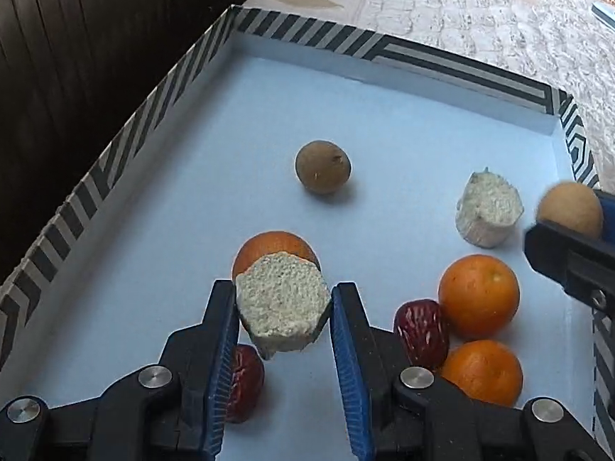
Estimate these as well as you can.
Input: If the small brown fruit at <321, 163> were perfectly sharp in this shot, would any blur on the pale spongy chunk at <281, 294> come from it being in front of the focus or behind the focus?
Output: in front of the focus
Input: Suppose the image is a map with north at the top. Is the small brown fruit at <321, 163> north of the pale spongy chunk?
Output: yes
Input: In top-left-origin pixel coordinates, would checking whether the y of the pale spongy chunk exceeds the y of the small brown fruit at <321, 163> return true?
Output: yes
